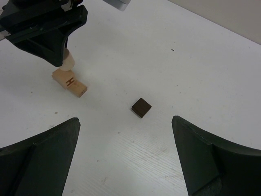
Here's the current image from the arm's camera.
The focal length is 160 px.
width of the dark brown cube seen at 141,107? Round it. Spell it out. Three centimetres.
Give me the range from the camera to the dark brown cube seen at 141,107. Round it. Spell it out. Thirty-three centimetres.
